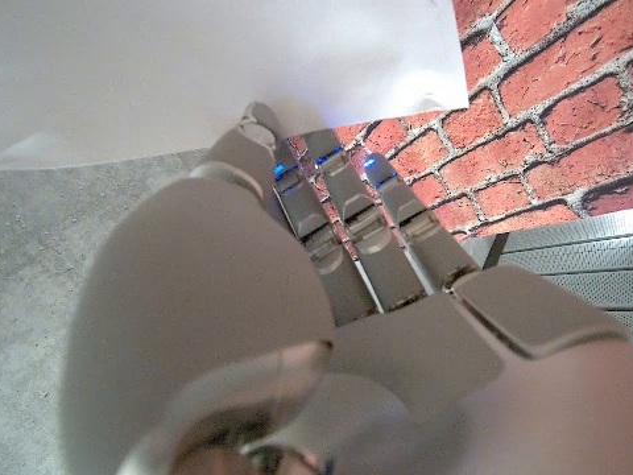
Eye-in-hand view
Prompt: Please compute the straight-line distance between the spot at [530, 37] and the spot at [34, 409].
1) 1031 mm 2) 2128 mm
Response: 1)

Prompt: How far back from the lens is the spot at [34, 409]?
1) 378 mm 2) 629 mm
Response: 2)

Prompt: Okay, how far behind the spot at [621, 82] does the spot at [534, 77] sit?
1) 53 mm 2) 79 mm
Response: 1)

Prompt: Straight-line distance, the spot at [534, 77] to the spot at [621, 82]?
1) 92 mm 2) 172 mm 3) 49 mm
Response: 1)

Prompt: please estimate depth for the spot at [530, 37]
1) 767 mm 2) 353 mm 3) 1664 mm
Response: 2)

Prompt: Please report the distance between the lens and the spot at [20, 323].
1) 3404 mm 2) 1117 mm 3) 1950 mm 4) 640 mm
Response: 4)

